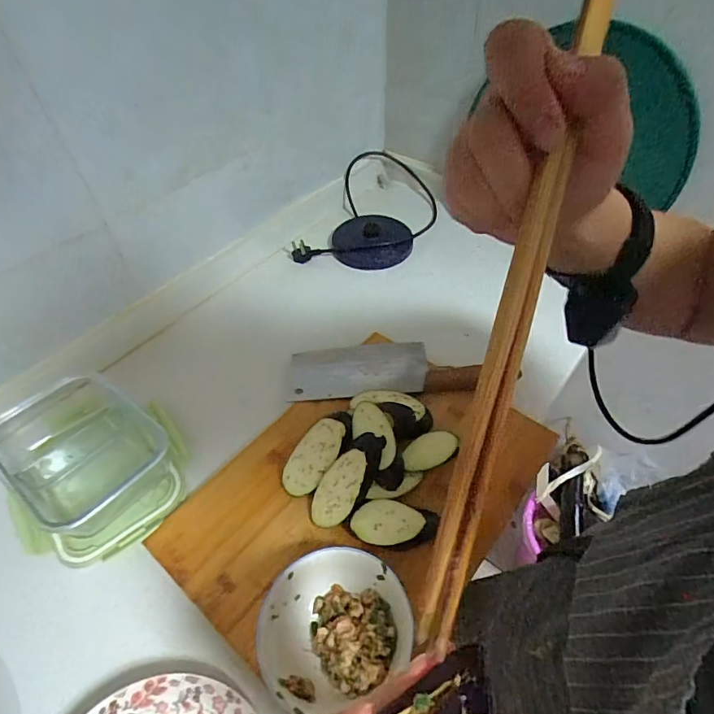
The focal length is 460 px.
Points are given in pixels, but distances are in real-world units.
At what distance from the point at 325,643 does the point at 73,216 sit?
0.535 metres

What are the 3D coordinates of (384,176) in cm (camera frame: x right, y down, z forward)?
(5.6, -37.2, 94.9)

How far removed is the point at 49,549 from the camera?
1.612 ft

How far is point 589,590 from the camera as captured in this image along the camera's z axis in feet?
0.904

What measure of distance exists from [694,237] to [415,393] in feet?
1.100

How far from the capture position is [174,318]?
708mm

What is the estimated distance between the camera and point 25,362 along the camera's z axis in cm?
57.5

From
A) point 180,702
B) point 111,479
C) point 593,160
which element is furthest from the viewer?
point 111,479

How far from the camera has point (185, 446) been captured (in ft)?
1.889

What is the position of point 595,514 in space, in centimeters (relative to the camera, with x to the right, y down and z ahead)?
(49.5, 32.6, 95.2)

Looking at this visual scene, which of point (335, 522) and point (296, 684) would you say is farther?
point (335, 522)

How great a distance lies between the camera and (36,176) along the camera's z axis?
492 millimetres

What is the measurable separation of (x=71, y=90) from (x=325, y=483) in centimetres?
49.9

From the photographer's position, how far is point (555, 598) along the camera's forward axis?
343 mm

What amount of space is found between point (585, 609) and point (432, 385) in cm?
34.8

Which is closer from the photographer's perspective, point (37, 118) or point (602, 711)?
point (602, 711)

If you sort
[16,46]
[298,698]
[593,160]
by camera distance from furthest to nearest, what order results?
[16,46]
[298,698]
[593,160]

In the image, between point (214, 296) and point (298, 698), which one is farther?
point (214, 296)

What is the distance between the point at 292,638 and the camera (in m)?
0.404

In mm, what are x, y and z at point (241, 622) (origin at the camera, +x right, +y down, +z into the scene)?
(-109, 251, 435)

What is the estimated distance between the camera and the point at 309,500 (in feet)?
1.659

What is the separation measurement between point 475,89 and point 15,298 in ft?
2.745

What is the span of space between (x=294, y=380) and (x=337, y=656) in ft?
1.067
